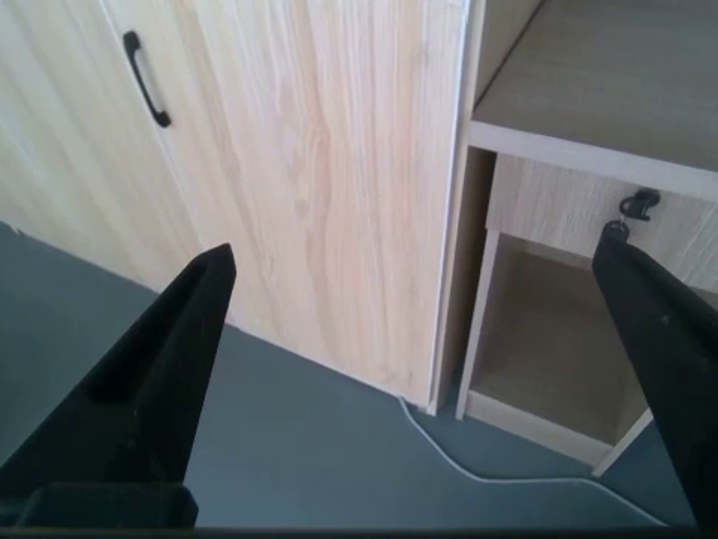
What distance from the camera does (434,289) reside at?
64.9cm

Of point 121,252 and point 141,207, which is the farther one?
point 121,252

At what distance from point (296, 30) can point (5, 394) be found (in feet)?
3.392

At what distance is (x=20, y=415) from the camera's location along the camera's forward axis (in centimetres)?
102.4

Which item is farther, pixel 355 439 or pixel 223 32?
pixel 355 439

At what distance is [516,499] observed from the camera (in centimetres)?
87.2

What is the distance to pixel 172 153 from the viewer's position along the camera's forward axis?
2.294 ft

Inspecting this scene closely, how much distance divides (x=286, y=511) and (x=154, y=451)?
89.1 cm

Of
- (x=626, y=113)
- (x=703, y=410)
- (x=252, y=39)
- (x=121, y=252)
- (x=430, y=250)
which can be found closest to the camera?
(x=703, y=410)

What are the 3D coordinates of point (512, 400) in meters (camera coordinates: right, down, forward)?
(0.276, 0.234, 0.867)

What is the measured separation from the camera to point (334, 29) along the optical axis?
45.0cm

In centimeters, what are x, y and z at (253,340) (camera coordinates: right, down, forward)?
(-23.1, 15.9, 109.5)

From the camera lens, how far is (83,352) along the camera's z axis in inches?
43.54

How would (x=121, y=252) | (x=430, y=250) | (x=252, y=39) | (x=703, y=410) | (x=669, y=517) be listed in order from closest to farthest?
(x=703, y=410) < (x=252, y=39) < (x=430, y=250) < (x=669, y=517) < (x=121, y=252)

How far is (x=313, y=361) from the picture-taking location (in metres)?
1.055

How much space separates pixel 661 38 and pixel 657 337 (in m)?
0.571

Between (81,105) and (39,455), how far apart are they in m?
0.782

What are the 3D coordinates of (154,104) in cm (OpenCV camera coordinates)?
(-26.0, -21.2, 63.9)

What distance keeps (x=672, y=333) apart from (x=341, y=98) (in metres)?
0.453

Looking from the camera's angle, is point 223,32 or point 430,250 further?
point 430,250

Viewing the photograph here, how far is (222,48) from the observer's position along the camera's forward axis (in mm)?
525

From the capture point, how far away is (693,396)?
8.9cm

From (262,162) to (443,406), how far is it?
0.607 metres
